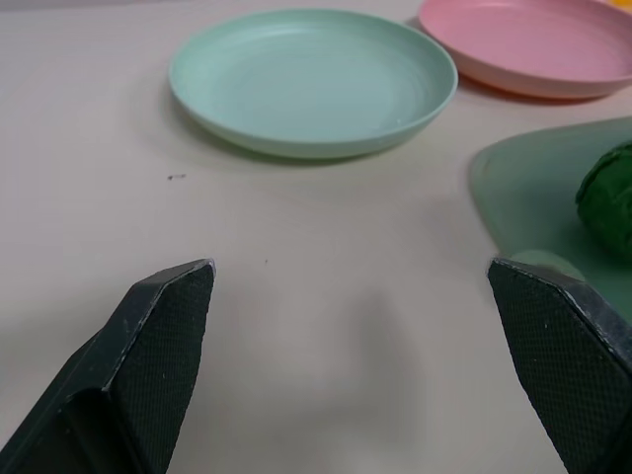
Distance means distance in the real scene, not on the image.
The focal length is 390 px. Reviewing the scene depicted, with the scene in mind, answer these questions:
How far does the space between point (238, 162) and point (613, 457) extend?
0.683 feet

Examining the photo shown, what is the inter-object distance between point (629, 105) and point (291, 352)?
1.033 ft

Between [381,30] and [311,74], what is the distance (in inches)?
2.84

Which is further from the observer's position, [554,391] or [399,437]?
[399,437]

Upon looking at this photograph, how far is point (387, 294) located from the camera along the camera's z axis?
16.6cm

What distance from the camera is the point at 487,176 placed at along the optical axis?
22.3 cm

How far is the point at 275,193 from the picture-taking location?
0.697 ft

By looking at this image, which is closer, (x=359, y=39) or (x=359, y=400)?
(x=359, y=400)

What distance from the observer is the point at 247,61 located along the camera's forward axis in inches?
12.12

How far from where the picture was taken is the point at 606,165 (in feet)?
0.56

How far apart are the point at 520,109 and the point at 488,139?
0.182ft

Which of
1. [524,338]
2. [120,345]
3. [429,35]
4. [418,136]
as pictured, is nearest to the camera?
[120,345]

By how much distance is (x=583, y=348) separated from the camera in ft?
0.21

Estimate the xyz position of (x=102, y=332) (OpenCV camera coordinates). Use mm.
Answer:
(-36, 16, 65)

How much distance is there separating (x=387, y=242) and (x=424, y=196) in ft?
0.14

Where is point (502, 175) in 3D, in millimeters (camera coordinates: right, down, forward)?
(108, -37, 224)

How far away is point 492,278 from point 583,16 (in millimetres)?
399

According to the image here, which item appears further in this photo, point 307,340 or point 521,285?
point 307,340

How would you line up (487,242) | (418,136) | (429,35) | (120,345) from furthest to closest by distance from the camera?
1. (429,35)
2. (418,136)
3. (487,242)
4. (120,345)

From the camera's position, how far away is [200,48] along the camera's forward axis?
0.30 meters

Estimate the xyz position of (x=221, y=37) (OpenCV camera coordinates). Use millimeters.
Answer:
(-76, -162, 310)

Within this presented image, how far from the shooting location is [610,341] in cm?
6.1

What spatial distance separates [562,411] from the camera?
0.235 feet
